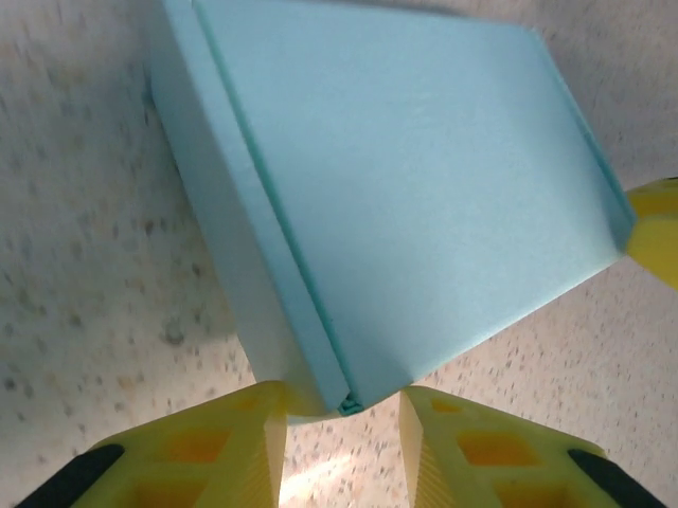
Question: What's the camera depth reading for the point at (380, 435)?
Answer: The depth is 16.6 centimeters.

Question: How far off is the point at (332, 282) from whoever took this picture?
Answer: 8.5 centimeters.

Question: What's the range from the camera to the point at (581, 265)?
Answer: I'd estimate 13.1 centimeters.

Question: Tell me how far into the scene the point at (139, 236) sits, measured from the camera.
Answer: It's roughly 12.1 centimeters from the lens.

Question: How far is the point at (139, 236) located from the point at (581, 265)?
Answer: My estimate is 13.7 centimeters.

